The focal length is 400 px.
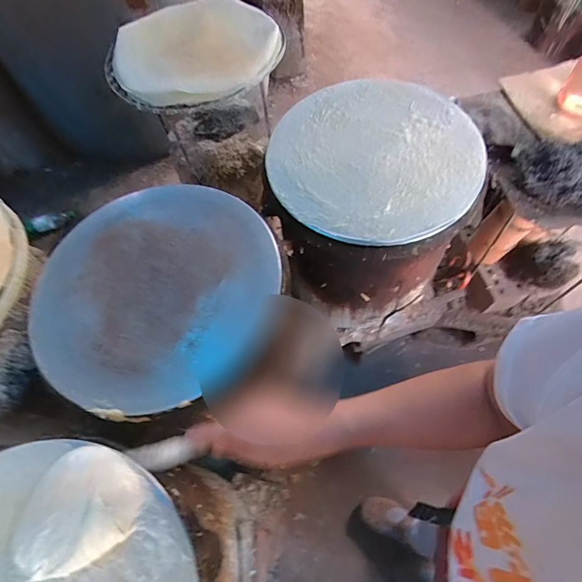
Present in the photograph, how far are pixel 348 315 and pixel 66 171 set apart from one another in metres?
1.74

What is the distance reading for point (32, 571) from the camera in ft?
1.38

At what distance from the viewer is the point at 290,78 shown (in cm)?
215.7

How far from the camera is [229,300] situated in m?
0.57

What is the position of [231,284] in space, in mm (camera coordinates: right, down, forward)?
(-86, -10, 576)

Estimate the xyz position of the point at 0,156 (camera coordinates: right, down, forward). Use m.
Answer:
(-1.296, -0.601, 1.765)

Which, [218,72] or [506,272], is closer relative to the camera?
[218,72]

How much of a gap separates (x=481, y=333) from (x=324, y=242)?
2.707ft

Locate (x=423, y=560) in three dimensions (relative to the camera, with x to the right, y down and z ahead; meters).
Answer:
(0.363, 0.741, 1.087)

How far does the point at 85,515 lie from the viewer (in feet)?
1.41

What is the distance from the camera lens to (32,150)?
1.83 metres

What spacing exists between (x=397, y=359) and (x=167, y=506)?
106.9 centimetres

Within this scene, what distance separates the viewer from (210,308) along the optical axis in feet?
1.82

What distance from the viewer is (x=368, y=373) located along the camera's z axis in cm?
139.2

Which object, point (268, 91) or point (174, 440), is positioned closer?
point (174, 440)

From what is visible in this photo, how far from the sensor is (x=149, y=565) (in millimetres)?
429

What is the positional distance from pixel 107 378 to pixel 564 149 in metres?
0.89

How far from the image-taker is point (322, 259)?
0.72 meters

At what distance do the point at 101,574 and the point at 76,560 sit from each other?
31mm

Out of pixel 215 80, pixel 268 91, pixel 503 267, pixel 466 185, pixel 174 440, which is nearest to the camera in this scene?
pixel 174 440

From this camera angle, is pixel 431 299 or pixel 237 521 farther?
pixel 431 299

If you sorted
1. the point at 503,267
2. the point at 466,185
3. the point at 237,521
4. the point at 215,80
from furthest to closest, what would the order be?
the point at 503,267
the point at 215,80
the point at 237,521
the point at 466,185

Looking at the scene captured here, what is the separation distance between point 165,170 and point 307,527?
5.327ft
